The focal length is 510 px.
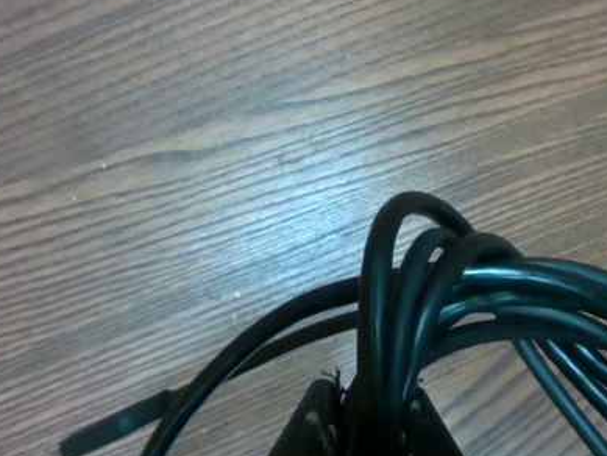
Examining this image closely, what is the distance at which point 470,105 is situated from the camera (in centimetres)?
27.3

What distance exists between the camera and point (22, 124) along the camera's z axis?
0.259m

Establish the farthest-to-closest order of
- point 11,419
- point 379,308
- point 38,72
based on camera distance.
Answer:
point 38,72 → point 11,419 → point 379,308

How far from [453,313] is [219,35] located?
0.742ft

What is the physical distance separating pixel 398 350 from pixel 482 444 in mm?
190

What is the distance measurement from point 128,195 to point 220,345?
0.083 metres

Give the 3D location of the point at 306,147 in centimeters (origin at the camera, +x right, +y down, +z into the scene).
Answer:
(0.3, -4.1, 26.3)

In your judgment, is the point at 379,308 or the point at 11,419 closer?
the point at 379,308

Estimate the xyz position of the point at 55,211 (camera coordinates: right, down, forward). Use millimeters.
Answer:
(-112, -7, 251)

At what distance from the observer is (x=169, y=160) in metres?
0.258

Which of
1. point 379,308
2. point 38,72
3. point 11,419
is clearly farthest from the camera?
point 38,72

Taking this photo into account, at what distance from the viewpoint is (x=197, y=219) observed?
0.830 ft

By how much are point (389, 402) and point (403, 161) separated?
0.651 feet

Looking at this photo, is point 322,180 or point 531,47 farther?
point 531,47

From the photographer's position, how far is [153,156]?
0.848 feet

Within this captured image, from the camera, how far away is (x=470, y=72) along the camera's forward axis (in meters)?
0.277

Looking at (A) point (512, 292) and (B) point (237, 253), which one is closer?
(A) point (512, 292)

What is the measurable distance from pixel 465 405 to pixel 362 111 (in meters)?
0.159

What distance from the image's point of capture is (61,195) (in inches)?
9.95

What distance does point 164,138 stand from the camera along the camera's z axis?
0.855 ft

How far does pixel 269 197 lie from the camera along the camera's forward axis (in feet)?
0.843

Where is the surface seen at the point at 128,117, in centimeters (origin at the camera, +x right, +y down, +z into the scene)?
(-8.3, -5.4, 26.2)

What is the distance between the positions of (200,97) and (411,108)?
4.31 inches
